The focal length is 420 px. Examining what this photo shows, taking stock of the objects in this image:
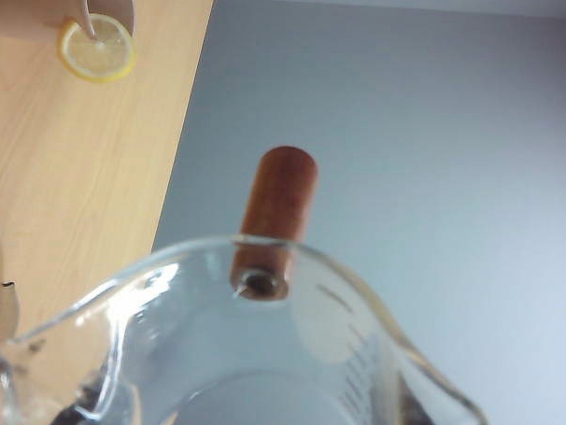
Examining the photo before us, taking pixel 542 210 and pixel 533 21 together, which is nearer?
pixel 542 210

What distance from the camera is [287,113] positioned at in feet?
6.742

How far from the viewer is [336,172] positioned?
185.6 cm

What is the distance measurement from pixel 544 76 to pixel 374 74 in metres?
0.757

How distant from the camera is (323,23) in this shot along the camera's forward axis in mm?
2291

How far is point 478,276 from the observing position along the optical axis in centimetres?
157.4

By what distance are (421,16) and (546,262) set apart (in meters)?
1.389

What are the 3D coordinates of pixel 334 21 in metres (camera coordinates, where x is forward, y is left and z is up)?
(2.286, -0.280, 1.033)

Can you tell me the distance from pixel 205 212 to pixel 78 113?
143.3 centimetres

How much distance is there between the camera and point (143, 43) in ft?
1.943

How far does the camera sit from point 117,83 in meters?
0.531

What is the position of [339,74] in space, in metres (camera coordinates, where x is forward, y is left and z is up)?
(2.116, -0.283, 0.691)

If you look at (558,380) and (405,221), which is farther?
(405,221)

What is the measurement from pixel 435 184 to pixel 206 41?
4.897ft

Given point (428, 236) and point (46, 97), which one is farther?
point (428, 236)

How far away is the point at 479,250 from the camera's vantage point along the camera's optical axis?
1.612 m

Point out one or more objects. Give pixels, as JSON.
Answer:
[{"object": "cup", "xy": [267, 360]}]

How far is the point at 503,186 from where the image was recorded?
5.590ft
